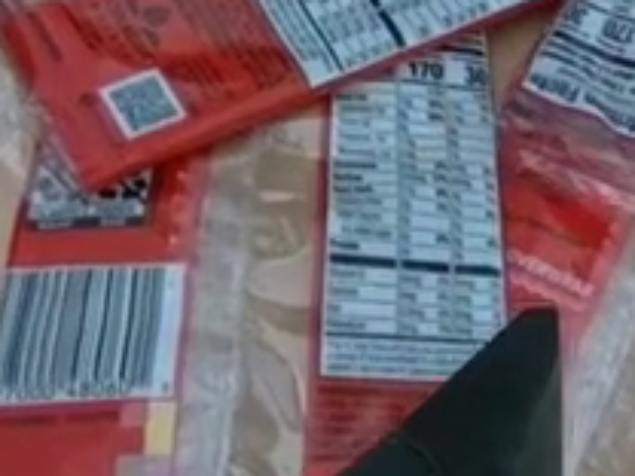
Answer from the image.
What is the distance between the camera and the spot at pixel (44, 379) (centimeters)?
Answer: roughly 20.1cm
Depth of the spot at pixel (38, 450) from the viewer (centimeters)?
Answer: roughly 19.6cm
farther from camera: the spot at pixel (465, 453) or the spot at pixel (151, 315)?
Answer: the spot at pixel (151, 315)
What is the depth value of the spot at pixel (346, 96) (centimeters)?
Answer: roughly 23.2cm
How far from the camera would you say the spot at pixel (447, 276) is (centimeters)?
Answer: roughly 21.2cm
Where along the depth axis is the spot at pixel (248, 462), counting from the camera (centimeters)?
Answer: roughly 19.3cm
